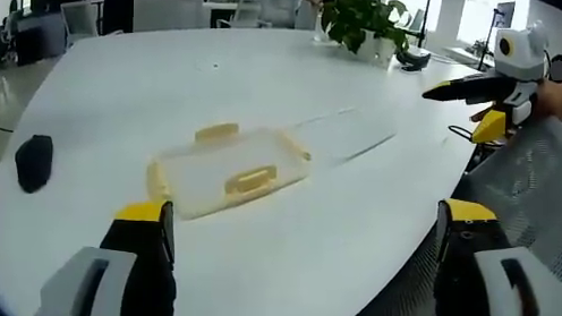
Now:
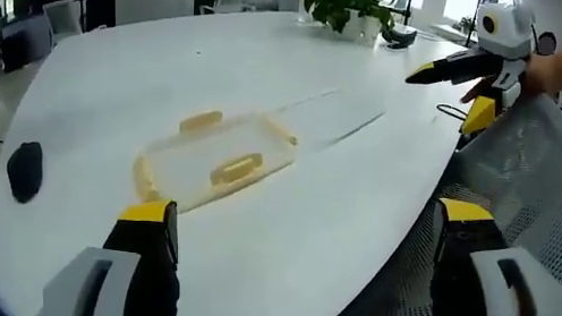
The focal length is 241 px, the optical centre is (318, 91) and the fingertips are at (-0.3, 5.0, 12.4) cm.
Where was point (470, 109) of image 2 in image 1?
[481, 122]
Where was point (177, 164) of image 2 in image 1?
[191, 171]
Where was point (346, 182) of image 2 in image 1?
[357, 199]
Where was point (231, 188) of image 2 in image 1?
[245, 198]
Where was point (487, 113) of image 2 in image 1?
[498, 125]
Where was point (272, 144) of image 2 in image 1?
[286, 158]
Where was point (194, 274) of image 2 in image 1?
[199, 279]
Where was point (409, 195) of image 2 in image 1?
[418, 213]
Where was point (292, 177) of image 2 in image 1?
[306, 191]
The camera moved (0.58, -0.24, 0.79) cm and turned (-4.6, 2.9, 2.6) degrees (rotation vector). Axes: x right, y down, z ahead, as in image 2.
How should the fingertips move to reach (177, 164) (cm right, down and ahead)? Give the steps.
Match in image 1: (191, 171)
Lens distortion: too large to triangulate
Depth by eye: about 23.6 cm
Right of the camera: about -16.4 cm
Down from the camera: about 8.4 cm
From the fingertips = (right, down, depth) - fingertips = (-16.4, 8.4, 23.6) - (-0.3, 5.0, 12.4) = (-16.1, 3.4, 11.2) cm
Between the fingers? no
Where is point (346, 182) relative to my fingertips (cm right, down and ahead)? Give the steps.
Match in image 1: (357, 199)
Lens distortion: small
Without the rotation = (357, 199) rotated by (4.6, -2.9, -2.6) degrees = (348, 174)
Parallax in y = 174 - 182 = -8 px, too small to triangulate
Depth by eye: about 26.2 cm
Right of the camera: about 3.2 cm
Down from the camera: about 10.5 cm
From the fingertips = (right, down, depth) - fingertips = (3.2, 10.5, 26.2) - (-0.3, 5.0, 12.4) = (3.5, 5.5, 13.8) cm
Between the fingers? no
